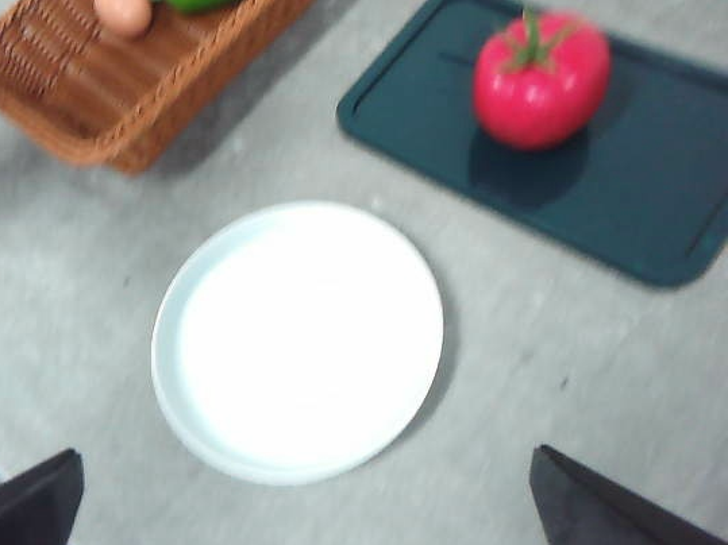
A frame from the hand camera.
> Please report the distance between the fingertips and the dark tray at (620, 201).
0.338 m.
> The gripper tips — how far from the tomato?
0.319 m.
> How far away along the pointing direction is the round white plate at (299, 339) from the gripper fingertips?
0.258 m.
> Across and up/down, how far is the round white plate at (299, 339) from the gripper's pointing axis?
Left by 0.005 m, then down by 0.081 m.
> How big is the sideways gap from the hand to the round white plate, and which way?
Left by 0.005 m.
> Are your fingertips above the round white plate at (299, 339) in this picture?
No.
